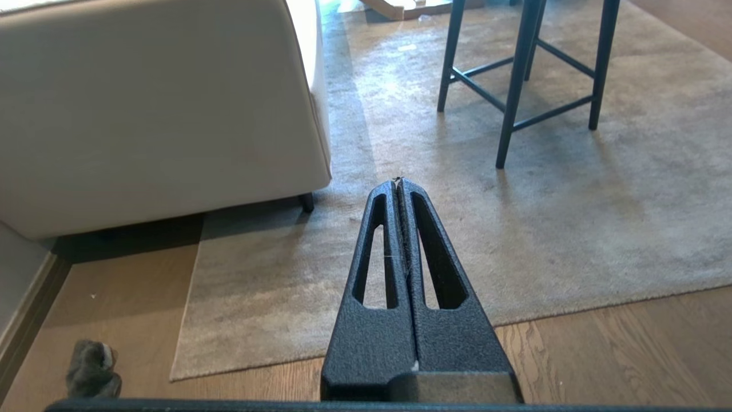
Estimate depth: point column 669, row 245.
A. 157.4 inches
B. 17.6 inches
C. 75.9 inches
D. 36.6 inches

D

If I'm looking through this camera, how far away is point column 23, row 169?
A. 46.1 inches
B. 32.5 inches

B

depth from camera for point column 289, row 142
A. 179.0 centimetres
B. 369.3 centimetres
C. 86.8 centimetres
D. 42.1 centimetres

C

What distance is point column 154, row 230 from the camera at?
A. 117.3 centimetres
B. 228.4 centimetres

A

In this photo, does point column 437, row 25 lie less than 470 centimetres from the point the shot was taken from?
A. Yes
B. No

A

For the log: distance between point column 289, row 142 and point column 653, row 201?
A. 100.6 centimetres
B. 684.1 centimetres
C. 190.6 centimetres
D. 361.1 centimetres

A

